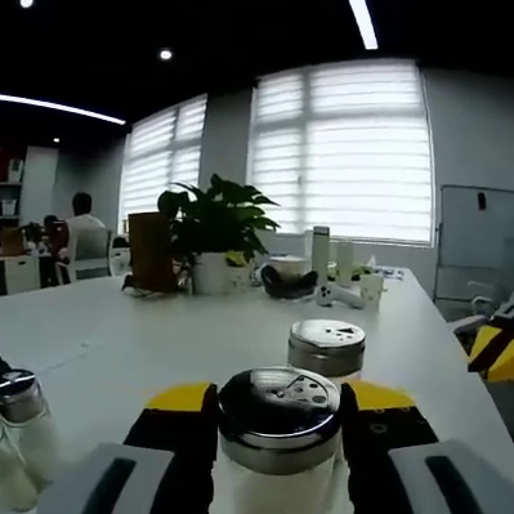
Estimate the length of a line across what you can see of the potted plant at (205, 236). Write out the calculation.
Actual size ≈ 30.2 cm
Endpoints: (171, 248), (267, 216)
Size in pixels = √((267 - 171)² + (248 - 216)²) = 101 px
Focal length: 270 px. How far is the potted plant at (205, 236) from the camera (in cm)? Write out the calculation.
Distance from the camera = focal length × actual size / size in pixels = 270 × 30.2 / 101 = 80.7 cm
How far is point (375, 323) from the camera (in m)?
0.56
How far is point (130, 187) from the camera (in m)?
3.45
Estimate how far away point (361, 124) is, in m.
2.08
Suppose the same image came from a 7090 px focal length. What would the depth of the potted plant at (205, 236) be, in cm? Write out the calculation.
Distance from the camera = focal length × actual size / size in pixels = 7090 × 30.2 / 101 = 2120.0 cm
